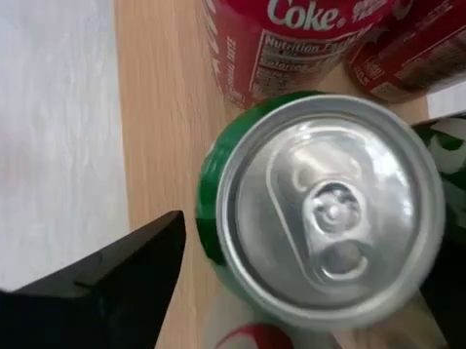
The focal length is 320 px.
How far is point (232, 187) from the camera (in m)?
0.076
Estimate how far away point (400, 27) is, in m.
0.146
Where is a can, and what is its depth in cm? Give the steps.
Location: (320, 203)
Edges: (303, 327), (336, 94)
Span in pixels = √((336 − 303)² + (327 − 94)²) = 235 px
Physical span ≈ 5.5 cm
Distance = focal length × physical span ÷ span in pixels = 320 × 5.5 ÷ 235 = 7.5 cm
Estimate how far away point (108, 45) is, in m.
0.235
